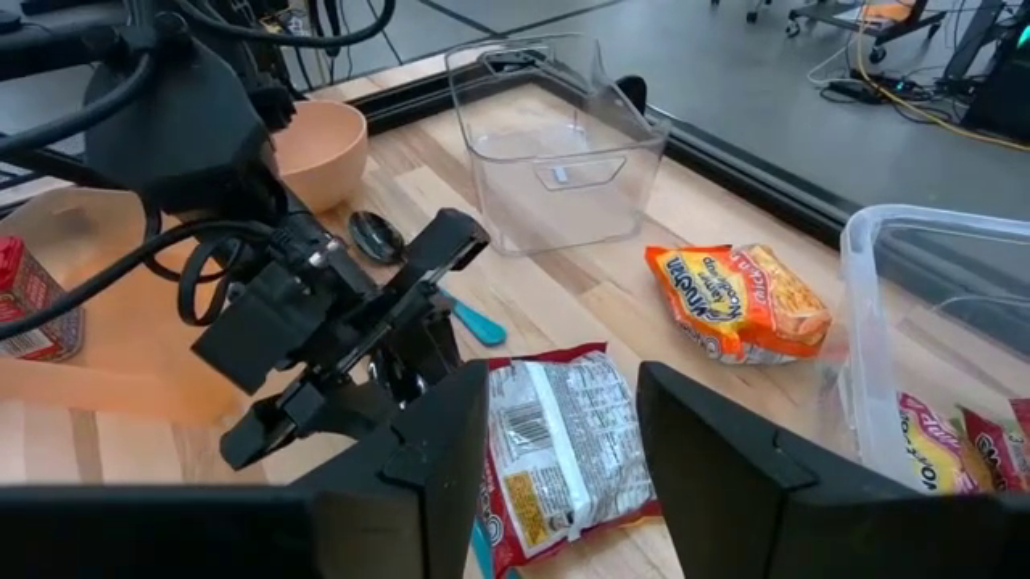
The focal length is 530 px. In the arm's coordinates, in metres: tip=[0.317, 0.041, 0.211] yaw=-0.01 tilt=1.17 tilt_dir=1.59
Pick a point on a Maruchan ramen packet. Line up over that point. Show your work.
Maruchan ramen packet: at (567, 480)
Spot straight below the gripper: below the picture
Offset right in the picture ≈ 0.006 m
Offset up in the picture ≈ 0.073 m
Picture right, in the arm's axes = (cos(yaw), sin(yaw)) = (cos(-0.01), sin(-0.01)) = (1.000, -0.010)
Picture up, in the arm's axes = (-sin(yaw), cos(yaw)) = (0.010, 1.000)
Move = offset right × picture right + offset up × picture up = 0.006 × (1.000, -0.010) + 0.073 × (0.010, 1.000) = (0.007, 0.073) m
Goal = tip + move = (0.317, 0.041) + (0.007, 0.073) = (0.324, 0.114) m
Length of the move = √(0.007² + 0.073²) = 0.073 m
Lined up already (within 0.02 m)? 0.073 ≥ 0.02, so no
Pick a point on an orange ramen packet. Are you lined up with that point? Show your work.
Orange ramen packet: at (749, 311)
Spot straight below the gripper: below the picture
Offset right in the picture ≈ 0.140 m
Offset up in the picture ≈ 0.188 m
Picture right, in the arm's axes = (cos(yaw), sin(yaw)) = (cos(-0.01), sin(-0.01)) = (1.000, -0.010)
Picture up, in the arm's axes = (-sin(yaw), cos(yaw)) = (0.010, 1.000)
Move = offset right × picture right + offset up × picture up = 0.140 × (1.000, -0.010) + 0.188 × (0.010, 1.000) = (0.142, 0.187) m
Goal = tip + move = (0.317, 0.041) + (0.142, 0.187) = (0.459, 0.228) m
Length of the move = √(0.142² + 0.187²) = 0.235 m
Lined up (within 0.02 m)? 0.235 ≥ 0.02, so no
